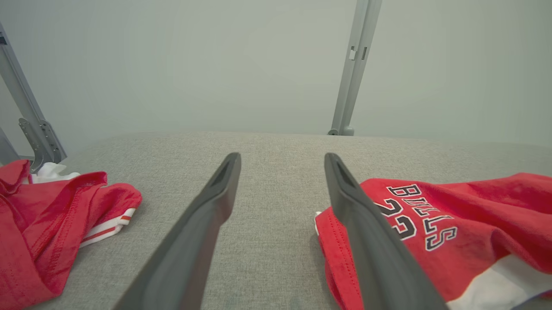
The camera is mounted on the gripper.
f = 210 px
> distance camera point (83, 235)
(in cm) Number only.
17.8
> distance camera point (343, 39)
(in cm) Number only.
57.7
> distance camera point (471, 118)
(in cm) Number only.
71.8
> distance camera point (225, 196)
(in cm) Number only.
8.0
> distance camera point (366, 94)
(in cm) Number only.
67.4
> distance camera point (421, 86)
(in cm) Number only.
65.9
